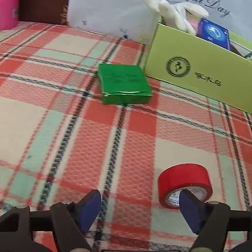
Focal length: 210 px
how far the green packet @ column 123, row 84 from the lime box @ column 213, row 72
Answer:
approximately 13.7cm
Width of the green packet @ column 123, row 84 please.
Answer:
approximately 6.4cm
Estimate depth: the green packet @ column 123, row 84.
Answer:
approximately 24.7cm
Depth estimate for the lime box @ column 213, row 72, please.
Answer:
approximately 28.2cm
